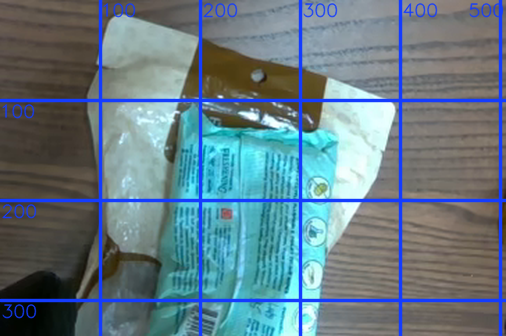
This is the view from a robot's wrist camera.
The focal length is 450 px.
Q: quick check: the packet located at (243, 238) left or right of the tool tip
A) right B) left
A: B
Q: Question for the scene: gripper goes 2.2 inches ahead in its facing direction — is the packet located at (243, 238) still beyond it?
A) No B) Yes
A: B
